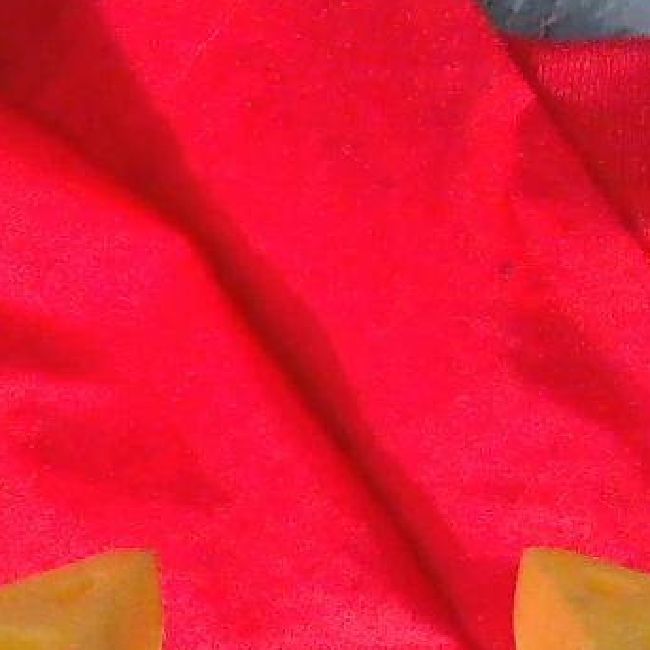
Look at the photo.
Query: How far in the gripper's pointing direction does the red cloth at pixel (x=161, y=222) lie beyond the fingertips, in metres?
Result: 0.047
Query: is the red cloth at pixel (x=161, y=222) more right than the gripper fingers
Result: nope
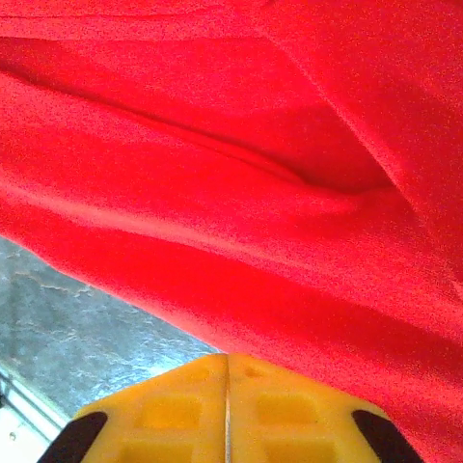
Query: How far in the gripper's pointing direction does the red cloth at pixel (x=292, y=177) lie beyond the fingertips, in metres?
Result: 0.045
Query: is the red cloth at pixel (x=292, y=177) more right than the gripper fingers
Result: yep
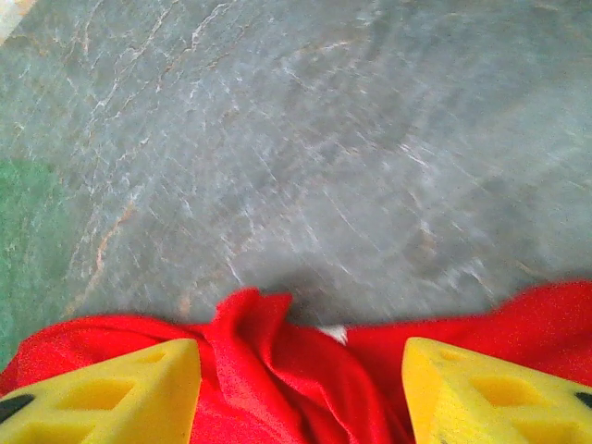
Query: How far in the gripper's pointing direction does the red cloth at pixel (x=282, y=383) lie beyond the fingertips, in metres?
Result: 0.067
